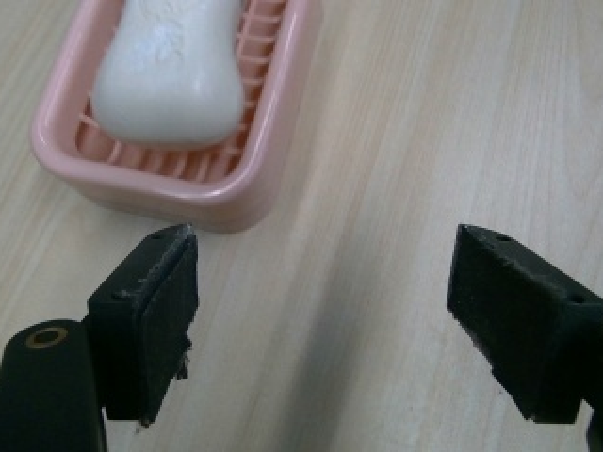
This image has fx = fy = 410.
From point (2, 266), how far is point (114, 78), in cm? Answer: Roughly 9.4 cm
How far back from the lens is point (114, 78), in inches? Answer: Roughly 5.0 in
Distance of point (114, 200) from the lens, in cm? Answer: Roughly 15.1 cm
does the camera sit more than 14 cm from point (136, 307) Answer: No
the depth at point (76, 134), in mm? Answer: Roughly 149 mm
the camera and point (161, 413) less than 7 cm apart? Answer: No
